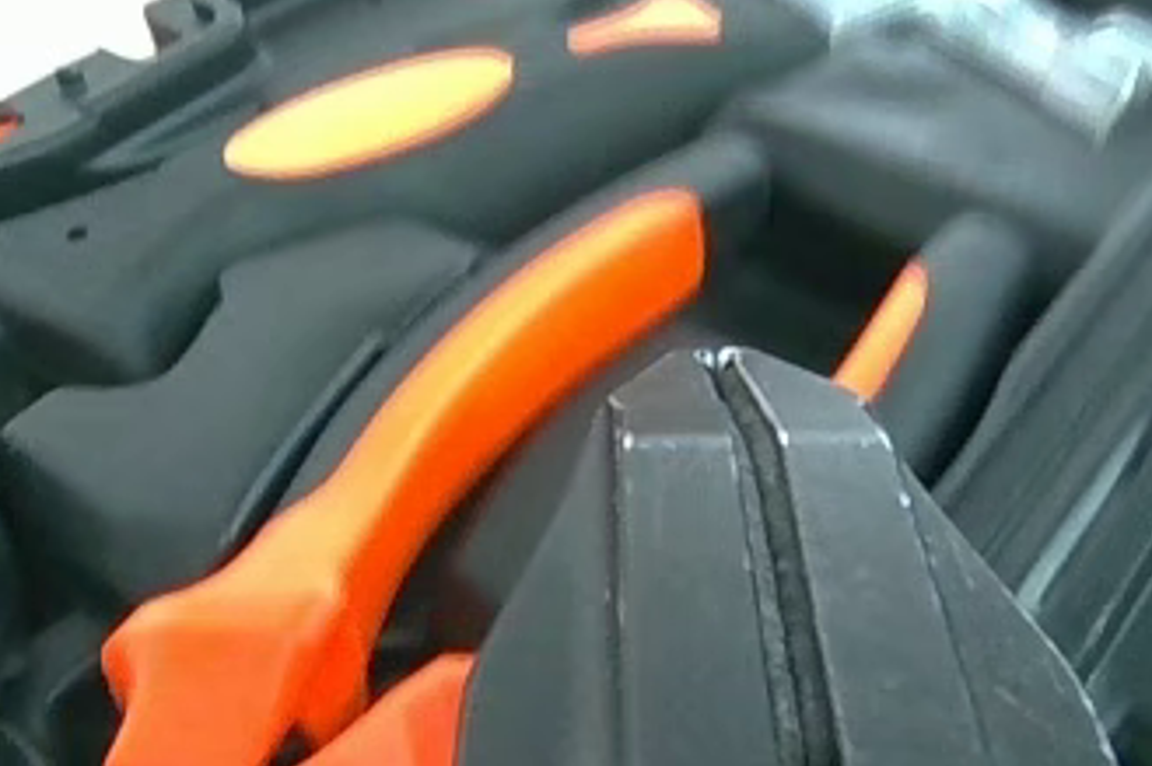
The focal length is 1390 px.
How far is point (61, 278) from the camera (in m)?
0.17
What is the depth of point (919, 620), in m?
0.07
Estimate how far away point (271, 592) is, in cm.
12.6
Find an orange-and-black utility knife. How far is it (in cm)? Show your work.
Position in the image: (484, 131)
Edges: (0, 320), (802, 16)
Span in pixels = sqrt((802 - 0)**2 + (320 - 16)**2) = 858 px
Actual span ~ 11.8 cm
Depth = focal length * actual span / span in pixels = 1390 * 11.8 / 858 = 19.1 cm
